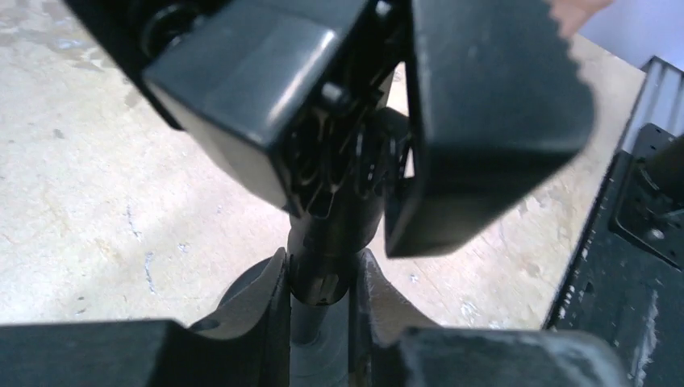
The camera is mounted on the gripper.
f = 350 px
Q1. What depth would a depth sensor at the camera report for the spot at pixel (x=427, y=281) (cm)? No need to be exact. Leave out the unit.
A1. 26

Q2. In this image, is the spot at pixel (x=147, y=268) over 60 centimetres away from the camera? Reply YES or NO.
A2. NO

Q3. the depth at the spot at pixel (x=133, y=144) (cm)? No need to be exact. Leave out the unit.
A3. 27

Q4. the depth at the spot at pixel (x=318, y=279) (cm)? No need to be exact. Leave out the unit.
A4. 12

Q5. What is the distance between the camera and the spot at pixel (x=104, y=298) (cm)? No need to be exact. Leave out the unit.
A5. 21

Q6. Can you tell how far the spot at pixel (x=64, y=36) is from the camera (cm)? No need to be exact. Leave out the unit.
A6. 31

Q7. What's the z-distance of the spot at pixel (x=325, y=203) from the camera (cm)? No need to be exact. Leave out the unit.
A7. 9

